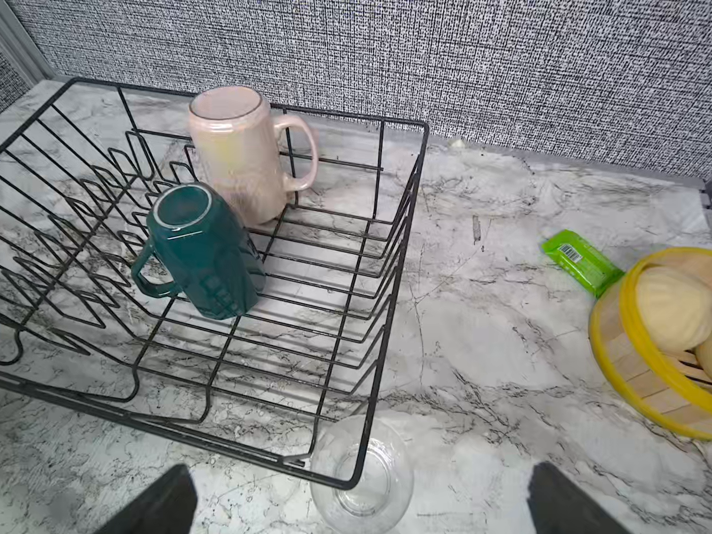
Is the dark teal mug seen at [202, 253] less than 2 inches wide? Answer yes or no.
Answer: no
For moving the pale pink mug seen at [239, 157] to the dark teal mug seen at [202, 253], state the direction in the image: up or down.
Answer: down
